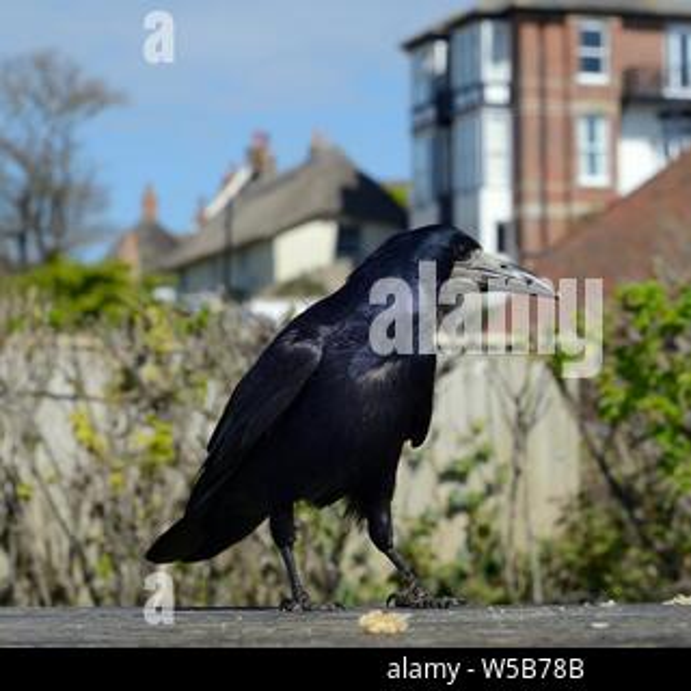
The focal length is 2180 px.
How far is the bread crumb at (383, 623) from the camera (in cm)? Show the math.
Endpoints: (357, 621), (409, 622)
Physical span: about 12.5 cm
Span in the image = sqrt((409 - 357)^2 + (622 - 621)^2) = 52 px
Distance from the camera = focal length * physical span / span in the image = 2180 * 12.5 / 52 = 524.0 cm
